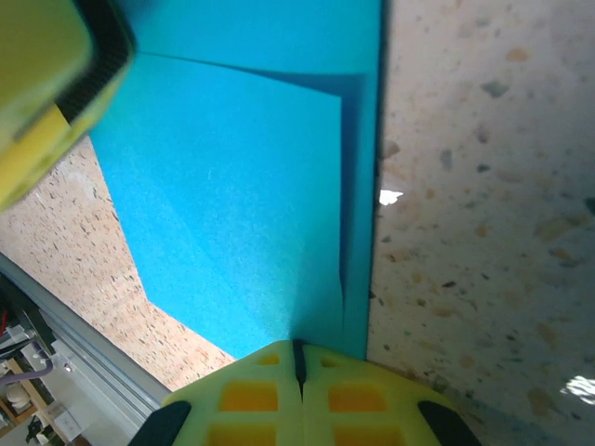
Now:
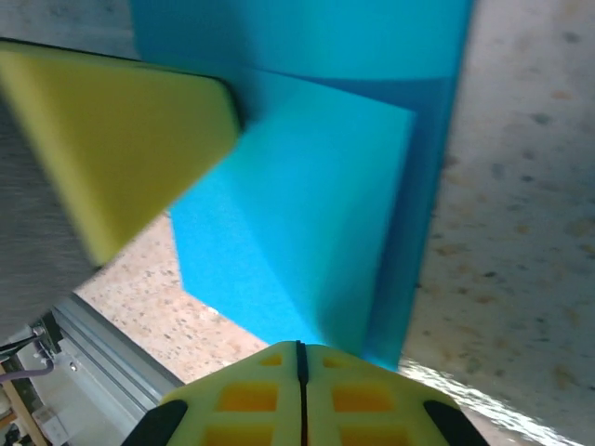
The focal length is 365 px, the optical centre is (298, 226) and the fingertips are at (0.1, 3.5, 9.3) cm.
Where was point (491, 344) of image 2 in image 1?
[457, 362]
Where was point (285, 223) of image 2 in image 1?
[227, 226]
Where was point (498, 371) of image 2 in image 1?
[468, 391]
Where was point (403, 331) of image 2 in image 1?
[363, 345]
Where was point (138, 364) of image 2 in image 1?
[125, 367]
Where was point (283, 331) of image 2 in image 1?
[244, 343]
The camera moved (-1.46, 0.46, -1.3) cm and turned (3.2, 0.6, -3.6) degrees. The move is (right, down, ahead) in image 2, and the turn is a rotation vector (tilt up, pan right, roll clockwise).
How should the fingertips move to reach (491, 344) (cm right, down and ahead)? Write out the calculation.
Same point in image 1: (457, 362)
Lens distortion: small
Corrected for the turn = (457, 362) rotated by (-3.2, -0.6, 3.6) degrees = (447, 395)
Disparity in y = 395 - 344 = 51 px
Pixels from centre = 395 - 226 = 169 px
Depth = (focal length * move down - pixels from centre * move ahead) / disparity = (365 * 0.46 - 169 * (-1.3)) / 51 = (167.9 - (-219.7)) / 51 = 387.6 / 51 = 7.6 cm
Right of the camera = (x - centre x) * depth / focal length = (491 - 298) * 7.6 / 365 = 4.0 cm
Down from the camera = (y - centre y) * depth / focal length = (344 - 226) * 7.6 / 365 = 2.5 cm
Offset = (right, down, depth) - fingertips = (4.0, 2.5, 7.6) - (0.1, 3.5, 9.3) = (3.9, -1.0, -1.7) cm
Between the fingers? maybe
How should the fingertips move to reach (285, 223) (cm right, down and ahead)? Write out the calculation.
Same point in image 1: (227, 226)
Lens distortion: small
Corrected for the turn = (227, 226) rotated by (-3.2, -0.6, 3.6) degrees = (222, 242)
Disparity in x = 222 - 285 = -63 px
Pixels from centre = 222 - 298 = -76 px
Depth = (focal length * move right - pixels from centre * move ahead) / disparity = (365 * (-1.46) - (-76) * (-1.3)) / (-63) = (-532.9 - 98.8) / (-63) = -631.7 / (-63) = 10.0 cm
Right of the camera = (x - centre x) * depth / focal length = (285 - 298) * 10.0 / 365 = -0.4 cm
Down from the camera = (y - centre y) * depth / focal length = (223 - 226) * 10.0 / 365 = -0.1 cm
Offset = (right, down, depth) - fingertips = (-0.4, -0.1, 10.0) - (0.1, 3.5, 9.3) = (-0.5, -3.6, 0.7) cm
Between the fingers? no
